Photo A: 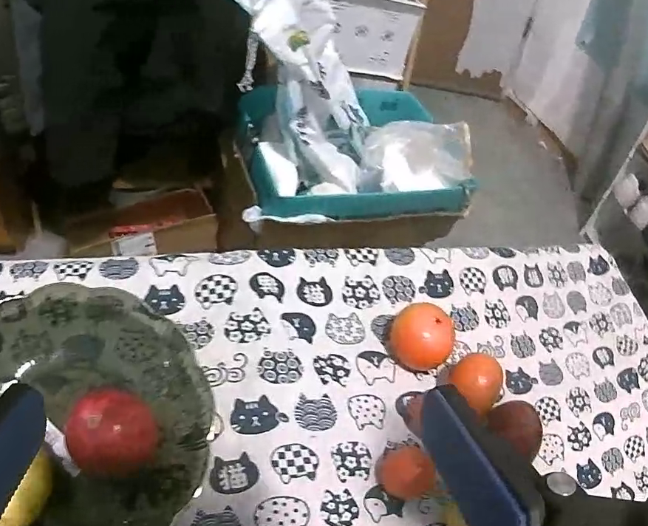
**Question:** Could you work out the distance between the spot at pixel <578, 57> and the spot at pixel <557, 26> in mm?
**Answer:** Approx. 162 millimeters.

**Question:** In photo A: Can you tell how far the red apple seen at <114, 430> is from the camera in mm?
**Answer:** Approx. 282 millimeters.

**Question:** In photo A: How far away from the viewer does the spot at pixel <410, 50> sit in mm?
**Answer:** Approx. 818 millimeters.

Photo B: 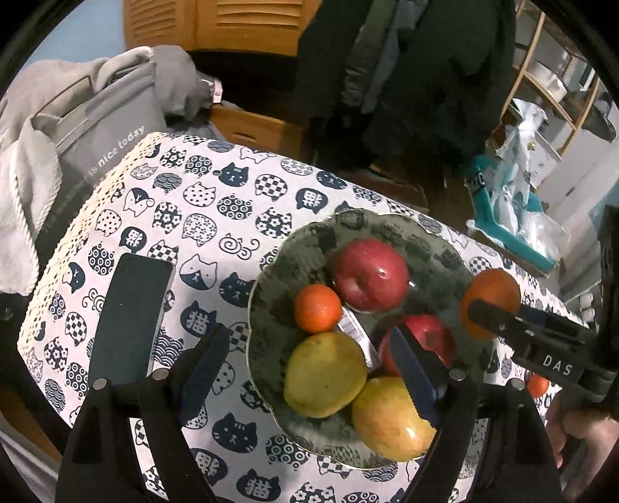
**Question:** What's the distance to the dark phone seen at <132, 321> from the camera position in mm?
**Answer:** Approx. 184 millimeters.

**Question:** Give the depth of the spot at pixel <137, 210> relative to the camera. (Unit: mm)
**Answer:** Approx. 240 millimeters.

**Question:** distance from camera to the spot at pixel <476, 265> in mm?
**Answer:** Approx. 277 millimeters.

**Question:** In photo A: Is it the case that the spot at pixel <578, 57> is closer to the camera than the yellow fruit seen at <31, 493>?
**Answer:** Nope.

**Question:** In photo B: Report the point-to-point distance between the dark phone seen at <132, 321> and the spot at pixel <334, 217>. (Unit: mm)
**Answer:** Approx. 250 millimeters.

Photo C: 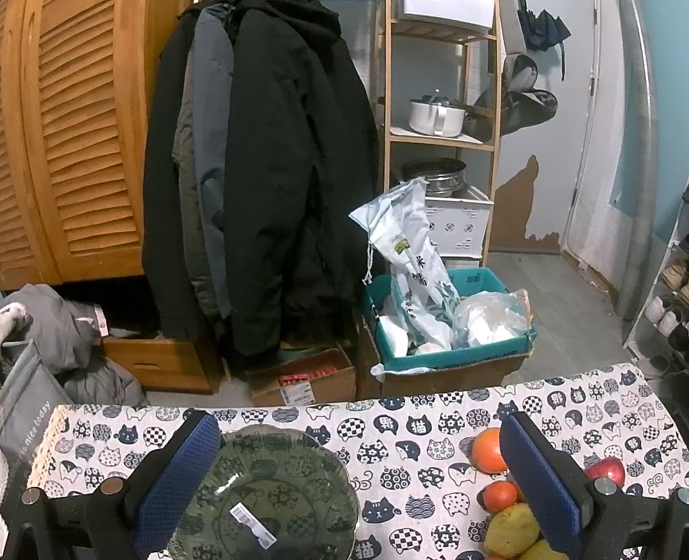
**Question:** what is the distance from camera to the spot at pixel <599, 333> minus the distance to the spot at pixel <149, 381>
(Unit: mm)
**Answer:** Approx. 304 millimeters.

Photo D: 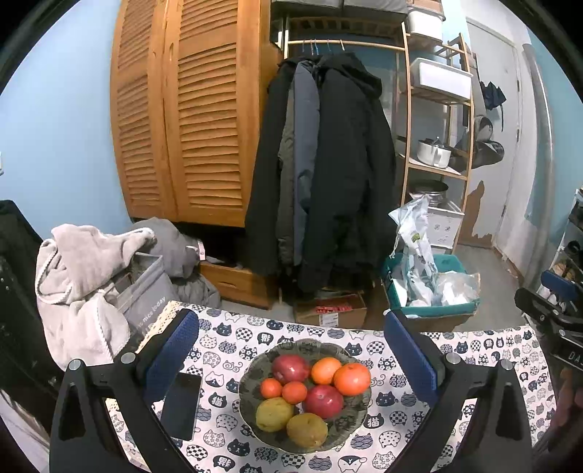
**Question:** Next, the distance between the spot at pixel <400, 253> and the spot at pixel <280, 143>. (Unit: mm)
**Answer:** Approx. 590 millimeters.

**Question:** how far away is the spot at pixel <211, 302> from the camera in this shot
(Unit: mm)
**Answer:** Approx. 964 millimeters.

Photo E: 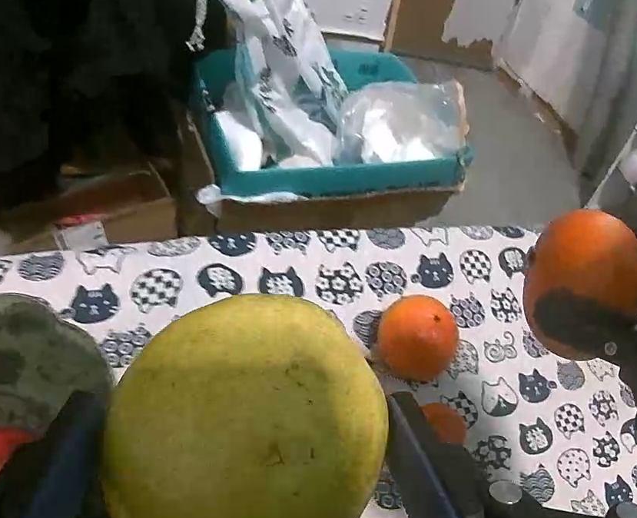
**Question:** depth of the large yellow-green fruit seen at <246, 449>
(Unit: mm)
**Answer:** Approx. 82 millimeters.

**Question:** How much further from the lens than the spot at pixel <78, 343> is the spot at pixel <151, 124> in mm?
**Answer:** Approx. 372 millimeters.

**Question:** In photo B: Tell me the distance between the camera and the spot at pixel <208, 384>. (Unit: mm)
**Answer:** Approx. 82 millimeters.

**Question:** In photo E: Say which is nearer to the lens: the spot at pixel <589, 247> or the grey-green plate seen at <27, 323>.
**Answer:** The spot at pixel <589, 247>.

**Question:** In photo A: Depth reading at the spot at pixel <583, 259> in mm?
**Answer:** Approx. 612 millimeters.

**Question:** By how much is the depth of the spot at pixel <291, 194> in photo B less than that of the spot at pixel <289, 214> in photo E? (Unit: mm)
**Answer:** 290 millimeters.

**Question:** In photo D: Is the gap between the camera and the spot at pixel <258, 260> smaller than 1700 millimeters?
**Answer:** Yep.

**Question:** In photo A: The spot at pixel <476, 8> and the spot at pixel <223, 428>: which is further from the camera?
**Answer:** The spot at pixel <476, 8>.

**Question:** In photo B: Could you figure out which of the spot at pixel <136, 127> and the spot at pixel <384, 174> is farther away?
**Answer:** The spot at pixel <384, 174>.

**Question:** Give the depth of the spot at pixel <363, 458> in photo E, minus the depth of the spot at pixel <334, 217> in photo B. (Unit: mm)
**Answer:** -176 millimeters.

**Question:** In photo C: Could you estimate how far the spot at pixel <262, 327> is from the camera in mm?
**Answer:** Approx. 663 millimeters.

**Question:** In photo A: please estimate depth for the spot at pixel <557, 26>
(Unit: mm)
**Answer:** Approx. 1573 millimeters.

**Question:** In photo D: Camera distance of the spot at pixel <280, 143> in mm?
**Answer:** Approx. 597 millimeters.

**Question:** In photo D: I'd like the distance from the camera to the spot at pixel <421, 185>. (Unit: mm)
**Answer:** Approx. 879 millimeters.

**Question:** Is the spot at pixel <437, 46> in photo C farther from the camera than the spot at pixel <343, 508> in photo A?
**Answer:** Yep.

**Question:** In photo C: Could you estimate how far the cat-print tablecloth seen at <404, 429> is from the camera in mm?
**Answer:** Approx. 453 millimeters.

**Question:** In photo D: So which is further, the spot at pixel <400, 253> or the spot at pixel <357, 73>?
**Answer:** The spot at pixel <400, 253>.

